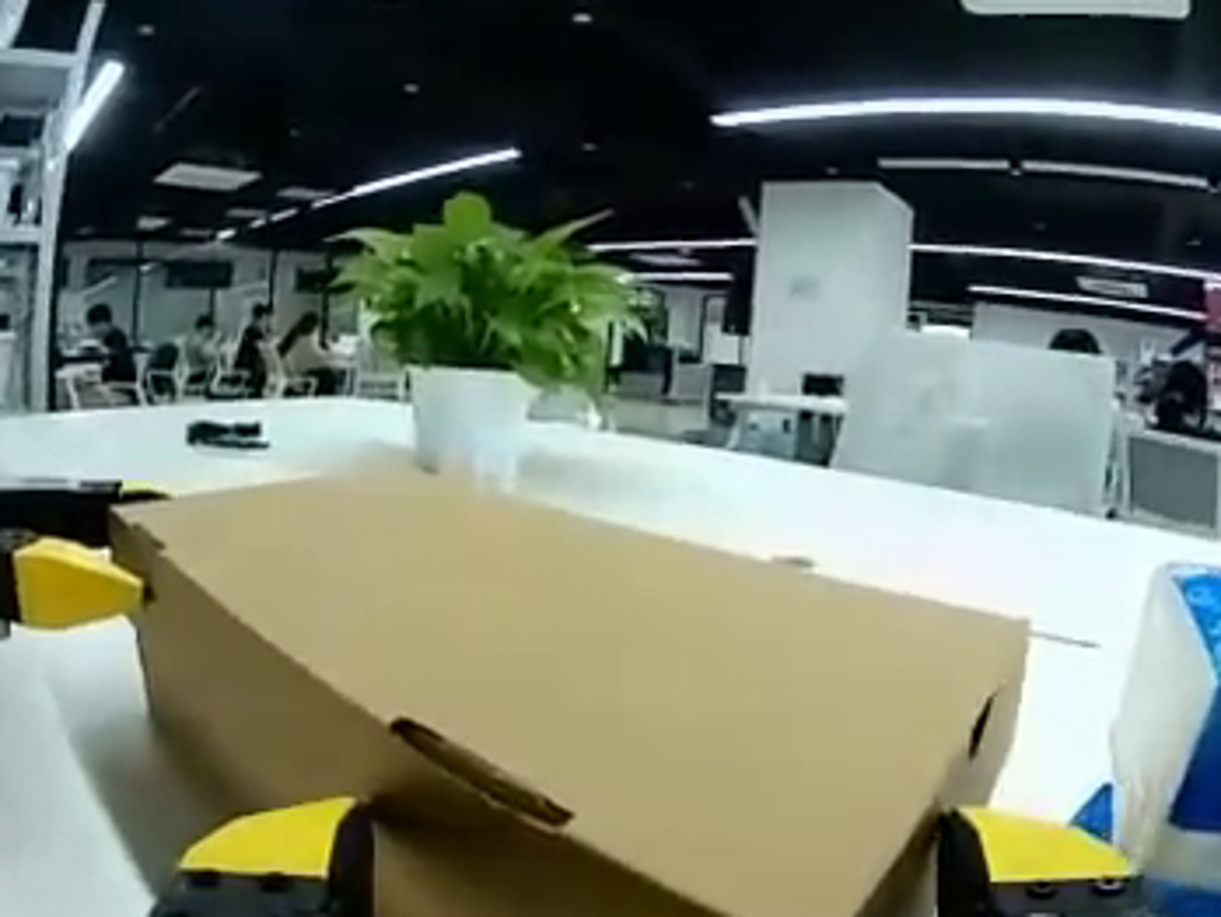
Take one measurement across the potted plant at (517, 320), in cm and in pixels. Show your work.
Actual span ≈ 27.7 cm
Edge pixels: (408, 368), (620, 276)
Span in the image = √((620 - 408)² + (368 - 276)²) = 231 px
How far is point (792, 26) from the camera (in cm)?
298.4
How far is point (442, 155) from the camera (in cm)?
511.5
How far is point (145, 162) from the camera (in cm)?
455.6
